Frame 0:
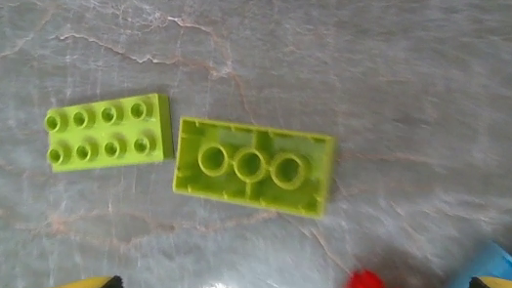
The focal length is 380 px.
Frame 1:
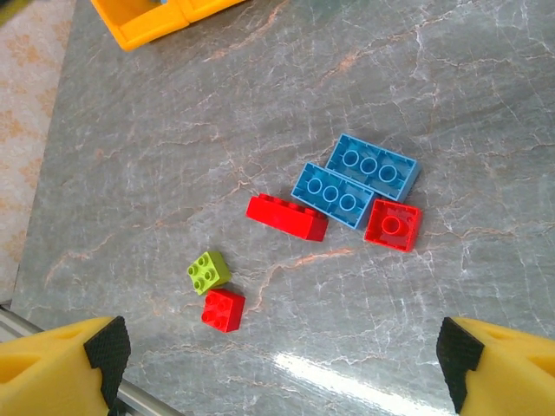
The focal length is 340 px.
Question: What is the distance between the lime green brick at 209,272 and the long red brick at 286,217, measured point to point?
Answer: A string stretched from the lime green brick at 209,272 to the long red brick at 286,217 would measure 100 mm.

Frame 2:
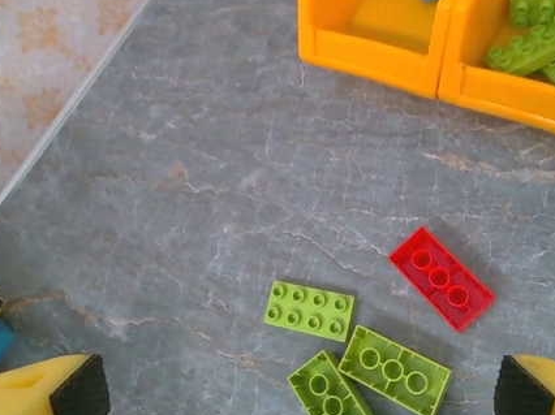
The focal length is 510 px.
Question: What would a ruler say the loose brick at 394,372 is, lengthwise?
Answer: The estimate for the length of the loose brick at 394,372 is 65 mm.

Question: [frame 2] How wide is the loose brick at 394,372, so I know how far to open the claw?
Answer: The estimated width of the loose brick at 394,372 is 33 mm.

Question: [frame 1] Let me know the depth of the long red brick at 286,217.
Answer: The depth of the long red brick at 286,217 is 277 mm.

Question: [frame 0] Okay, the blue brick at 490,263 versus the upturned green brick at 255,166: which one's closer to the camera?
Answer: Checking the blue brick at 490,263 against the upturned green brick at 255,166, the one with less depth is the blue brick.

